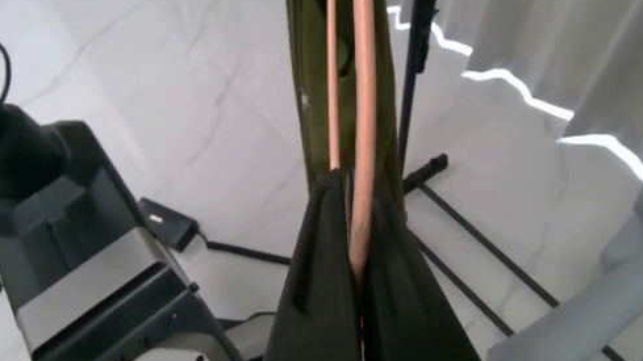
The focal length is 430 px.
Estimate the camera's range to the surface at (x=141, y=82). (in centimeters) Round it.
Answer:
162 cm
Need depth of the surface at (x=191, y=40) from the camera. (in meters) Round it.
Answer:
1.74 m
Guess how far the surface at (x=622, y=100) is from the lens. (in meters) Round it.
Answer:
1.20 m
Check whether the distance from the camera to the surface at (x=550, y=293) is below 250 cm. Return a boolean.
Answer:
True
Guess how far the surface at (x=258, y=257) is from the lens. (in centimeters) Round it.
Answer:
115 cm
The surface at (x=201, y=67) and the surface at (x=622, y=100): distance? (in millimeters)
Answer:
1391 mm
